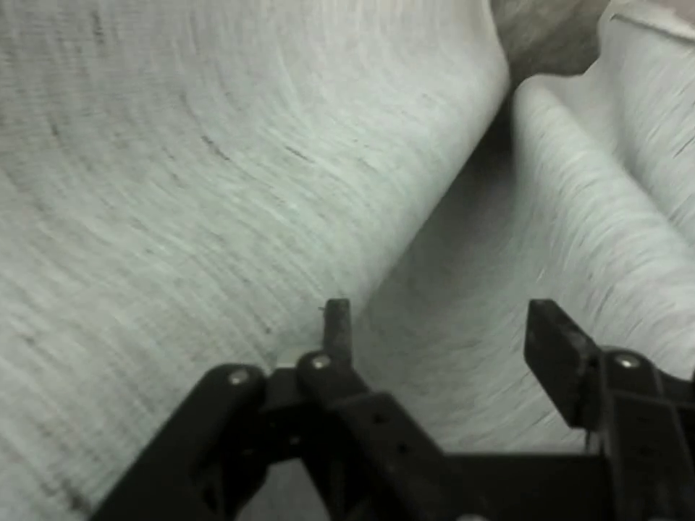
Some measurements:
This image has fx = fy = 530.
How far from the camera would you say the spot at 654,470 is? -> 0.083 m.
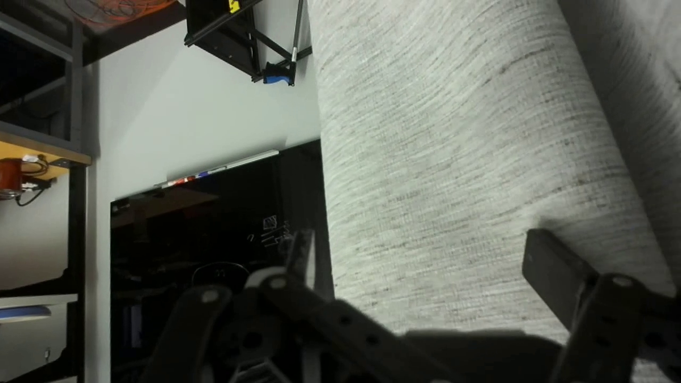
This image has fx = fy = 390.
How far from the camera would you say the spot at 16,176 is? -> 1.926 m.
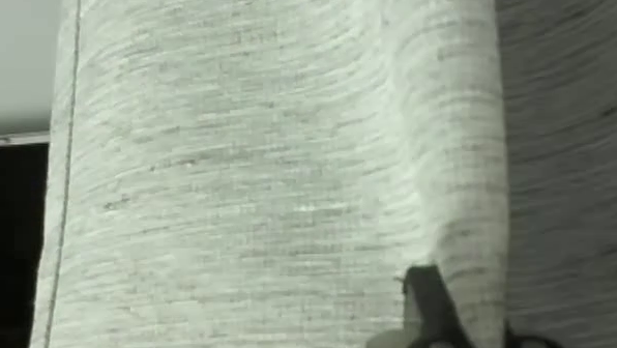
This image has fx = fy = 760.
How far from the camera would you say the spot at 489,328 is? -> 0.137 m.
